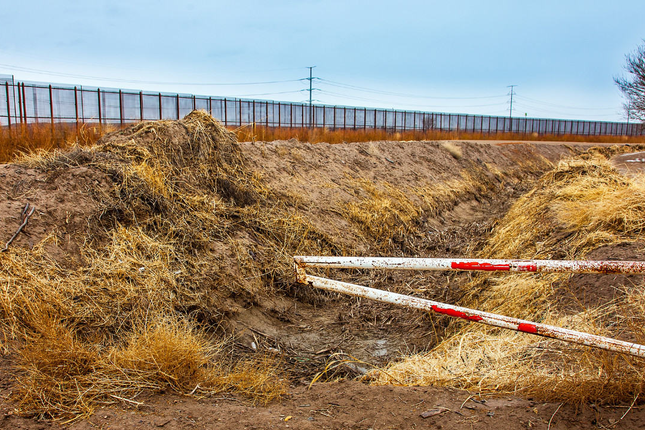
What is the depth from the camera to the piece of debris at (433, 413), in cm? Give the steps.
Edge pixels: (420, 416), (444, 408)
True size parallel to the image plane ≈ 15.1 cm
Apparent size = √((444 - 420)² + (416 - 408)²) = 25 px
Focal length ≈ 450 px
Distance from the camera = focal length × true size / apparent size = 450 × 15.1 / 25 = 271.8 cm
